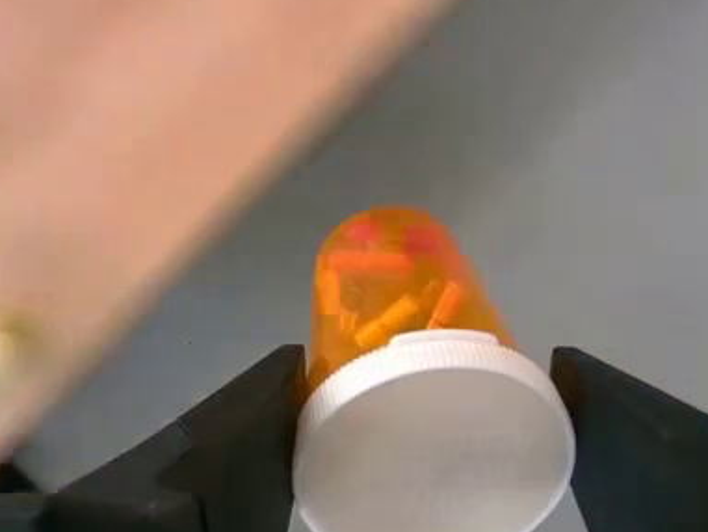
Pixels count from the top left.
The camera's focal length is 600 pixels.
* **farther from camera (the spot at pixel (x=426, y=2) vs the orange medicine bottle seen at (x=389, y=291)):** The spot at pixel (x=426, y=2)
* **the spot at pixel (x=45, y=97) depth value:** 17.4 cm
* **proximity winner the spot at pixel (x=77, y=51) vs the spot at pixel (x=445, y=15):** The spot at pixel (x=77, y=51)
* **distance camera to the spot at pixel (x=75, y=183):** 18.2 cm
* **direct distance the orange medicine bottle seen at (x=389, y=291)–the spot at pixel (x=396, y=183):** 10.7 cm
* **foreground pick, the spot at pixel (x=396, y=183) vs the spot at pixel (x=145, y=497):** The spot at pixel (x=145, y=497)
